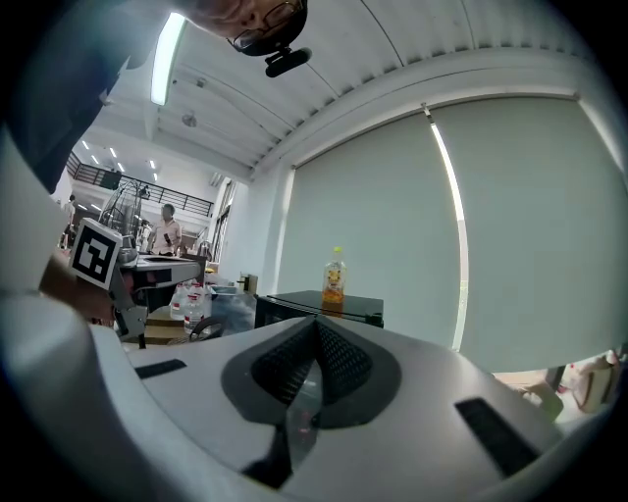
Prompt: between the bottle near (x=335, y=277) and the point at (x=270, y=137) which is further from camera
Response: point at (x=270, y=137)

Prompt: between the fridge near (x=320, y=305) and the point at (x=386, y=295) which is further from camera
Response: point at (x=386, y=295)

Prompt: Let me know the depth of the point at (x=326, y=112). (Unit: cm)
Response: 132.2

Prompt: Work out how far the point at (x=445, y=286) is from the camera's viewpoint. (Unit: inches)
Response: 27.3

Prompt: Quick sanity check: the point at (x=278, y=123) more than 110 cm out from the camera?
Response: Yes

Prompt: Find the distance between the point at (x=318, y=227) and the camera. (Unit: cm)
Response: 149.2

